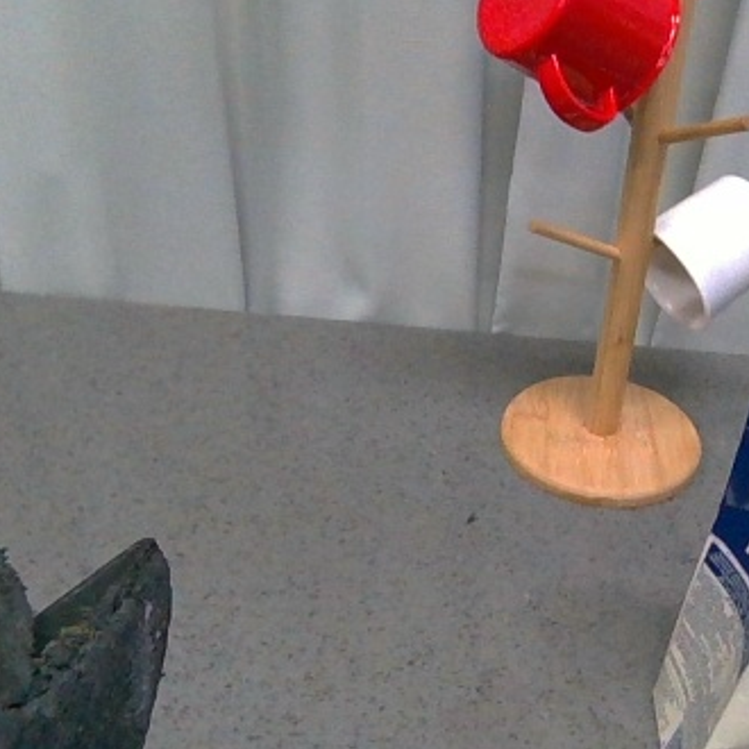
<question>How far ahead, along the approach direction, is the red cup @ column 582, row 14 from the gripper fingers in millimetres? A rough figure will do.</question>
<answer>352 millimeters</answer>
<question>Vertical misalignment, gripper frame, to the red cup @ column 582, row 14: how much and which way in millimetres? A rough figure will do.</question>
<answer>up 18 millimeters</answer>
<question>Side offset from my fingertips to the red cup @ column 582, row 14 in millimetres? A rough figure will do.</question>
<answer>right 46 millimeters</answer>
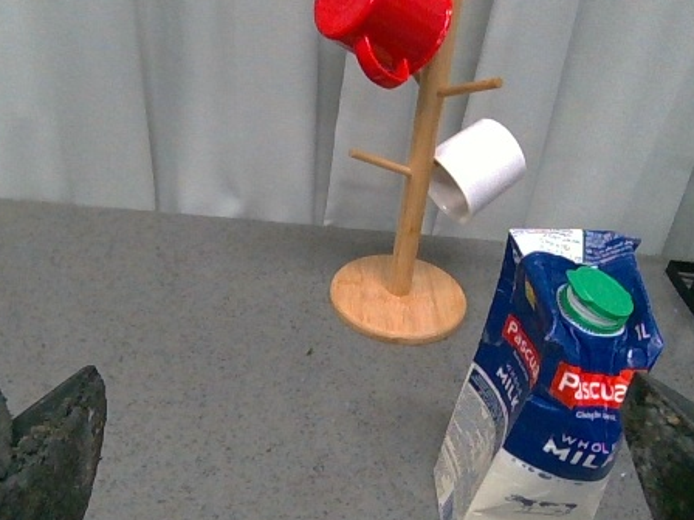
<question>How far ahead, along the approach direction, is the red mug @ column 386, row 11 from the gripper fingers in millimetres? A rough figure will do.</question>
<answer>354 millimeters</answer>
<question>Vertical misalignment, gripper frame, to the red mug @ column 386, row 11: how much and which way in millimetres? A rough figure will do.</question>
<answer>up 16 millimeters</answer>
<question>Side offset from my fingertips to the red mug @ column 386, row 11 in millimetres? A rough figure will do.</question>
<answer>right 46 millimeters</answer>
